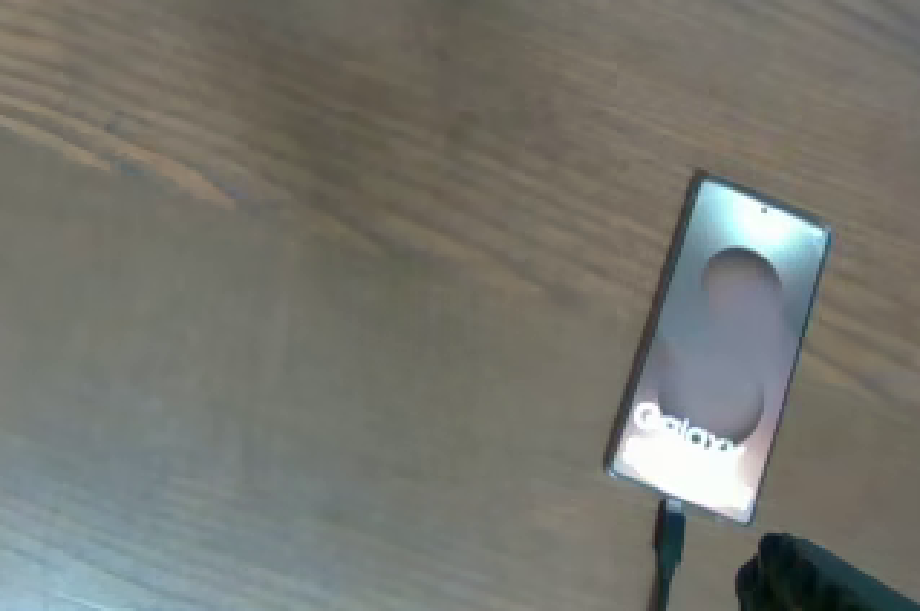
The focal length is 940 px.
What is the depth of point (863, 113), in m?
0.518
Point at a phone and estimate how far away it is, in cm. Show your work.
Position in the image: (739, 281)
Edges: (676, 497), (768, 200)
Apparent size = sqrt((768 - 676)**2 + (497 - 200)**2) = 311 px
Actual size ~ 16.1 cm
Distance = focal length * actual size / apparent size = 940 * 16.1 / 311 = 48.7 cm
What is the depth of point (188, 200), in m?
0.456
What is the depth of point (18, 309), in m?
0.435
